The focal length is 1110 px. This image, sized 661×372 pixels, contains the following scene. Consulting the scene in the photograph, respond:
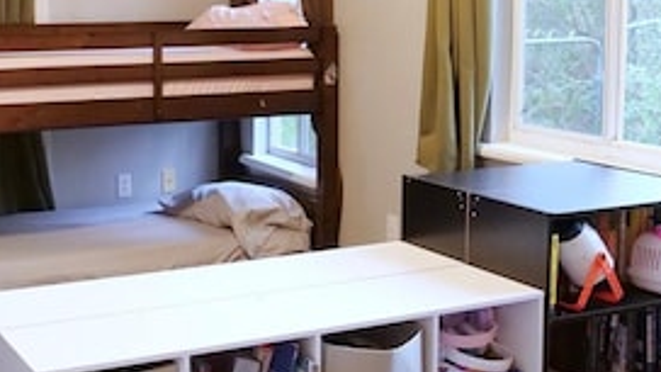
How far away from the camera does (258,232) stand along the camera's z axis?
14.2 feet

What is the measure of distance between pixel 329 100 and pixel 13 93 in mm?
1257

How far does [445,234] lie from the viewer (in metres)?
2.81

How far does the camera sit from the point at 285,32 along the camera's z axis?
4240mm

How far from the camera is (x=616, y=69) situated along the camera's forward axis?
128 inches

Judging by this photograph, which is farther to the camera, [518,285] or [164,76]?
[164,76]

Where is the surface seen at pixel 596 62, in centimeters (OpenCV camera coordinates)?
(78, -37, 335)

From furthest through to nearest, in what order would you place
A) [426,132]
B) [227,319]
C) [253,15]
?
[253,15]
[426,132]
[227,319]

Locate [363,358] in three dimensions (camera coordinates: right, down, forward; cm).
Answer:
(6, 35, 233)

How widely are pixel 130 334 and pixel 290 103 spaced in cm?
221

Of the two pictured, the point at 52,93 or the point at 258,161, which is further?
the point at 258,161

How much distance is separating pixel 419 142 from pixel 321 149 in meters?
0.74

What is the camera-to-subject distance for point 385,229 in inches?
167

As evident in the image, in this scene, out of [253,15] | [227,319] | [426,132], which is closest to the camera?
[227,319]

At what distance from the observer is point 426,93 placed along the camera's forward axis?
3.63 metres

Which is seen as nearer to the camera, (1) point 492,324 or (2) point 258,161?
(1) point 492,324

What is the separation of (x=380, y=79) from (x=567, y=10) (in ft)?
2.91

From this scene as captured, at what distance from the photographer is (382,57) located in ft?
13.5

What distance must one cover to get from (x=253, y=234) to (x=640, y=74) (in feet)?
5.54

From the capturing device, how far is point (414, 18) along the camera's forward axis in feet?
12.8

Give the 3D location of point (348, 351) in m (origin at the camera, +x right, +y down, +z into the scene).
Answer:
(0.03, 0.34, 2.32)

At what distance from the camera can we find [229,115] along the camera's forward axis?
13.6 ft

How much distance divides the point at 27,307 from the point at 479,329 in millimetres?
1031
